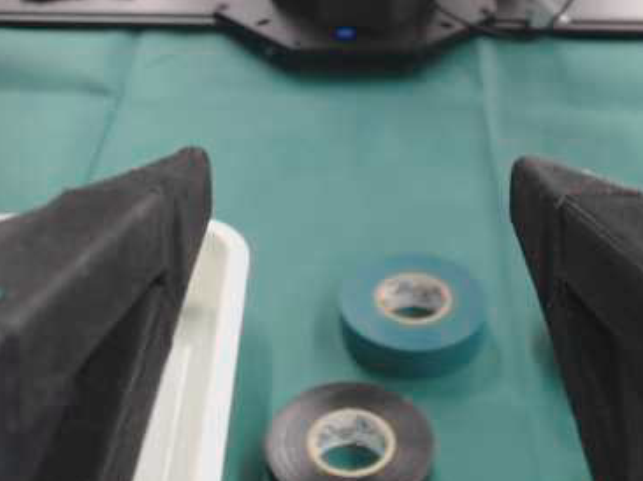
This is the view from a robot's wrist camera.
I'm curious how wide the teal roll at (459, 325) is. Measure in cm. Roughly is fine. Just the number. 7
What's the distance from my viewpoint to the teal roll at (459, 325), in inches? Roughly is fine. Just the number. 21
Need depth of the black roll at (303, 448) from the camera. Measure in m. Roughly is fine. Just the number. 0.47
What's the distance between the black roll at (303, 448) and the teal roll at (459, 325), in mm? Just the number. 106
